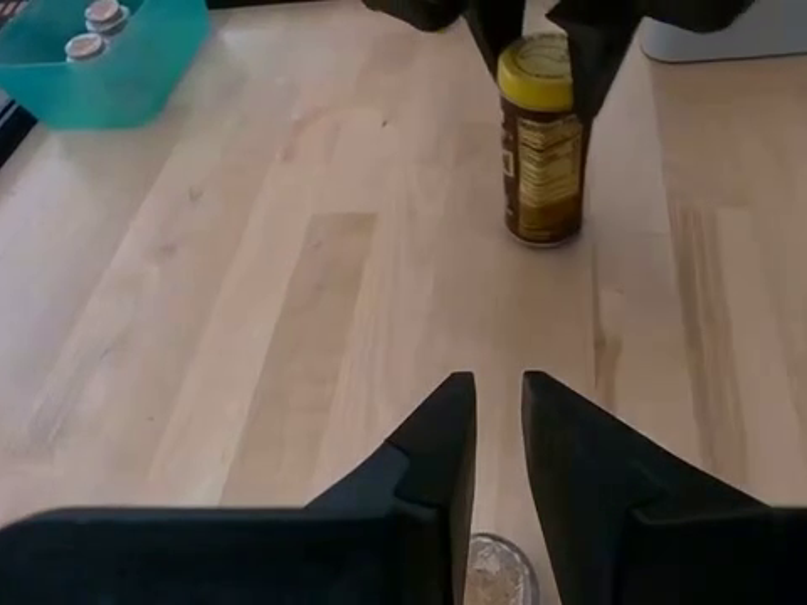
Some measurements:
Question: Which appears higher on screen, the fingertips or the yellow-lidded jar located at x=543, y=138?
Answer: the yellow-lidded jar located at x=543, y=138

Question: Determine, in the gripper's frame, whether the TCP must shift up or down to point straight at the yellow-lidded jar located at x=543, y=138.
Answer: up

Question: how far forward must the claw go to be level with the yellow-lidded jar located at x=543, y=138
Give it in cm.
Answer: 18.3

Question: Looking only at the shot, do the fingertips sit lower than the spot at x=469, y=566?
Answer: no

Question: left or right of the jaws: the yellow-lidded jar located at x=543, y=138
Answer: right

